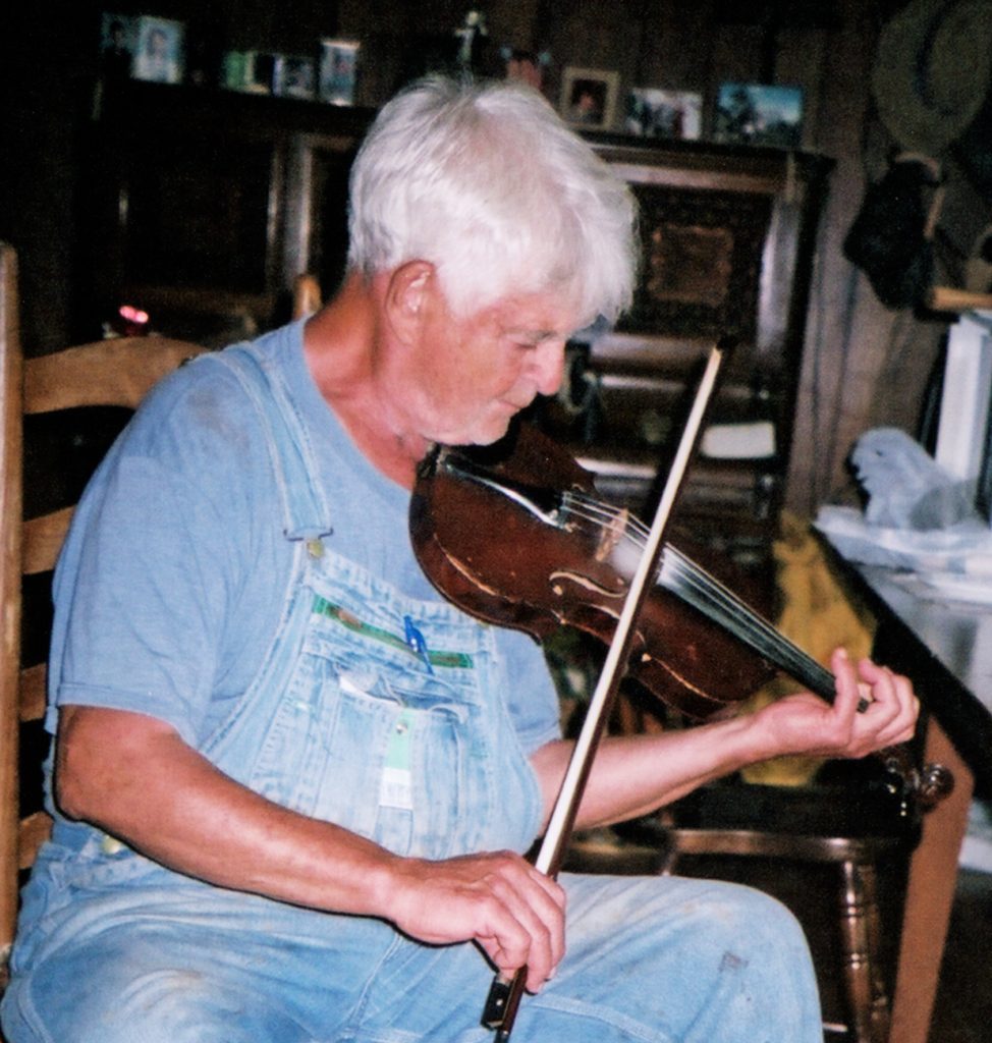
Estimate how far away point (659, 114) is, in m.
3.53
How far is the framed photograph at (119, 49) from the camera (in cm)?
338.7
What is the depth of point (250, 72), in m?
3.42
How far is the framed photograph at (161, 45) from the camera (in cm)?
337.3
